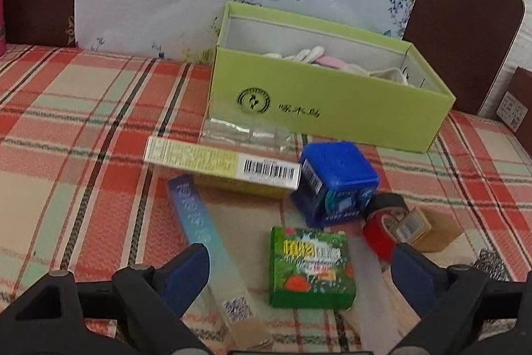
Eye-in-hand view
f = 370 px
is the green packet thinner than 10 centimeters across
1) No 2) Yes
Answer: 2
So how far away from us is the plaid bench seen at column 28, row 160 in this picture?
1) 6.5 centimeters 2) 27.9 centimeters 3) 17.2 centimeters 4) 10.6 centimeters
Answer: 2
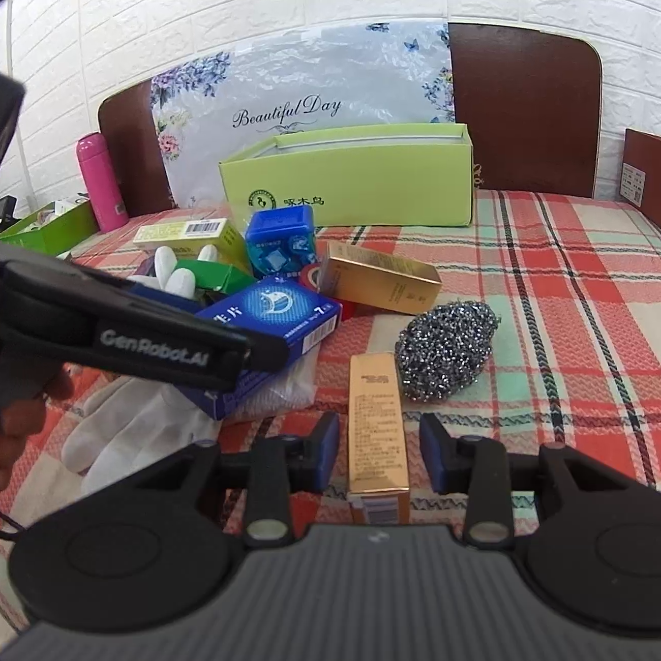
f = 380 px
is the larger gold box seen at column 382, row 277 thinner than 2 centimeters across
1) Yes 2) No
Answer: 2
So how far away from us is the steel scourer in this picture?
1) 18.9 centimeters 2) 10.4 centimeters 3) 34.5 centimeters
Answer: 1
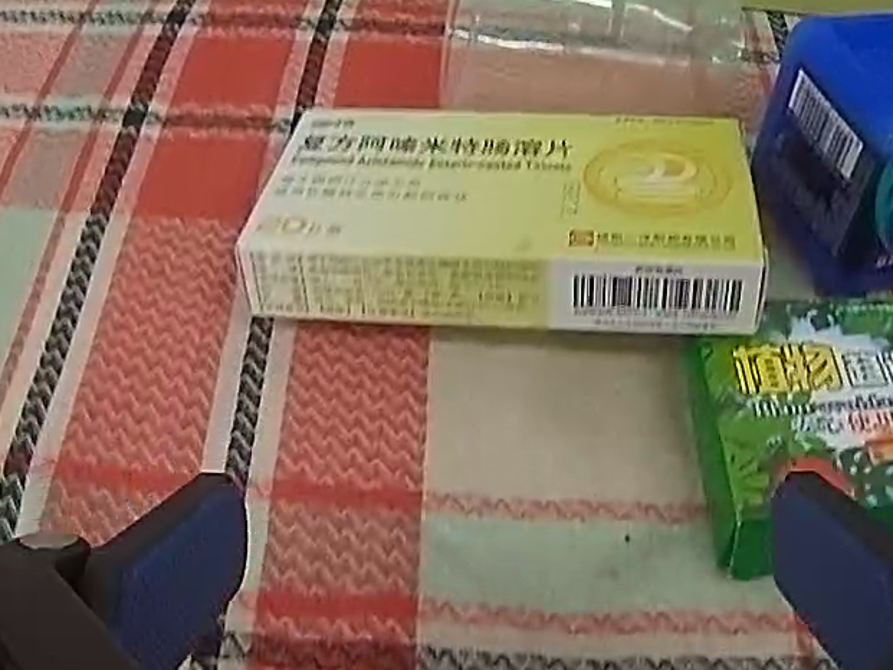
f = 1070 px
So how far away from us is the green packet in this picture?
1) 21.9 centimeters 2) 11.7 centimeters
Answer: 1
